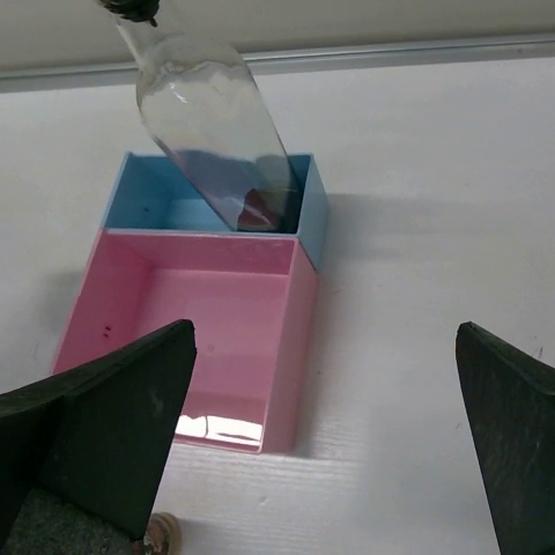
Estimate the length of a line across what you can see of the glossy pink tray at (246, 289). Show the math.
True size ≈ 17.8 cm
Edge pixels: (72, 314), (306, 350)
Size in the image = sqrt((306 - 72)^2 + (350 - 314)^2) = 237 px
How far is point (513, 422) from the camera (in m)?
0.10
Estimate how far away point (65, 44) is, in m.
0.55
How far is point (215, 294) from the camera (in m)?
0.40
